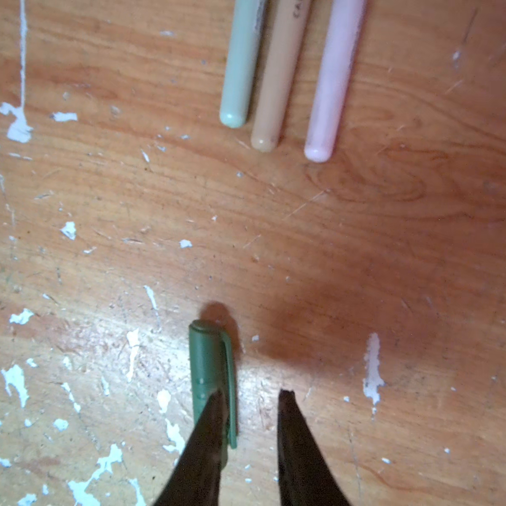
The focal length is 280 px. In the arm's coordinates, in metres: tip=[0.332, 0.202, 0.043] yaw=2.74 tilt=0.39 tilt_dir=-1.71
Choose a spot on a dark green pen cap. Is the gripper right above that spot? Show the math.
Dark green pen cap: pixel (210, 341)
Going straight down, the gripper lands at: (253, 364)
Offset right in the picture ≈ -0.016 m
Offset up in the picture ≈ 0.013 m
Picture right, in the arm's axes = (cos(yaw), sin(yaw)) = (cos(2.74), sin(2.74)) = (-0.920, 0.391)
Picture up, in the arm's axes = (-sin(yaw), cos(yaw)) = (-0.391, -0.920)
Move = offset right * picture right + offset up * picture up = -0.016 * (-0.920, 0.391) + 0.013 * (-0.391, -0.920) = (0.010, -0.018) m
Target = tip + move = (0.332, 0.202) + (0.010, -0.018) = (0.342, 0.184) m
Distance to move = sqrt(0.010^2 + (-0.018)^2) = 0.021 m
Lined up (within 0.02 m)? 0.021 >= 0.02, so no
